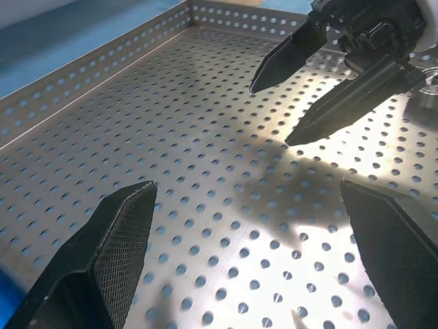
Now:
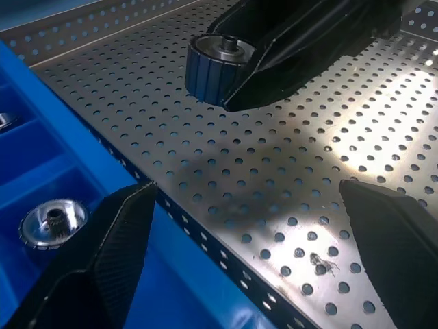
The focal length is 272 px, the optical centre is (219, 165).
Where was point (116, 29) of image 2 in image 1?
[51, 108]
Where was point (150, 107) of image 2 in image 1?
hidden
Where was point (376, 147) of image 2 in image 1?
hidden
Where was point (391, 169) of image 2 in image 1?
hidden
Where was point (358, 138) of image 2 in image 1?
hidden
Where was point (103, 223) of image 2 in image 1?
on the gripper
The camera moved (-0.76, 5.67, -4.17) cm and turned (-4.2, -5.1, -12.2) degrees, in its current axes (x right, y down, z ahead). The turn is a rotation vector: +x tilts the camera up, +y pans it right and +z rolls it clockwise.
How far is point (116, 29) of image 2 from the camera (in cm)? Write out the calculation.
Same point in image 1: (51, 108)
Lens distortion: small
With the camera's turn undone = (51, 108) rotated by (4.2, 5.1, 12.2) degrees = (97, 59)
Shift in y = 59 - 29 = 30 px
Pixels from centre = 59 - 165 = -106 px
Depth = (focal length · move down - pixels from centre · move ahead) / shift = (272 · 5.67 - (-106) · (-4.17)) / 30 = (1542.24 - 442.02) / 30 = 1100.22 / 30 = 36.7 cm
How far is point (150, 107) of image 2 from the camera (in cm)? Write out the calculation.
Same point in image 1: hidden, so can't triangulate
Depth ≈ 26.8 cm
